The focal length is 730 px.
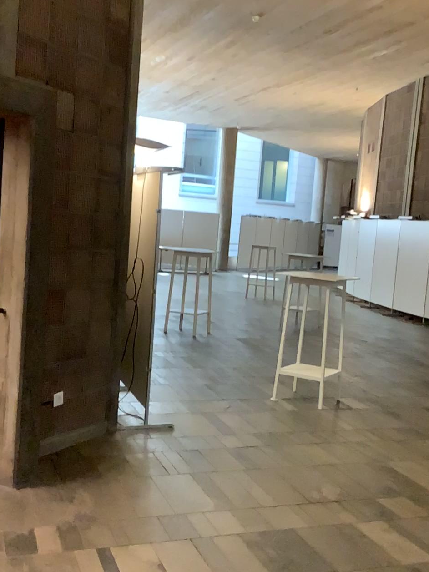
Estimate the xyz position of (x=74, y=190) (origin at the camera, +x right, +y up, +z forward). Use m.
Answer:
(-0.91, 0.62, 4.83)

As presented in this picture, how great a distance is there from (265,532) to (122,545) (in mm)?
739

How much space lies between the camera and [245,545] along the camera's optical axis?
3.56 metres

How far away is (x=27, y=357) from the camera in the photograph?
4.23m

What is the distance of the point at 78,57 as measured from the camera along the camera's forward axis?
187 inches

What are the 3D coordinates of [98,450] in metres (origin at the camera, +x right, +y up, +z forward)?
(-0.77, -1.10, 4.93)

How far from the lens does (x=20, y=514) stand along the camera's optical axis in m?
3.80

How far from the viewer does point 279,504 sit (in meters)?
4.12

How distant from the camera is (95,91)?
493 centimetres

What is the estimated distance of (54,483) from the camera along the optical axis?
426 cm

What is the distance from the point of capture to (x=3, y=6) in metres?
4.12

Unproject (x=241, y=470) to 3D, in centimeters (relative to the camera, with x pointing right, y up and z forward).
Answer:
(18, -117, 464)

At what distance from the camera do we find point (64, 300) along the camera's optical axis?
486 centimetres
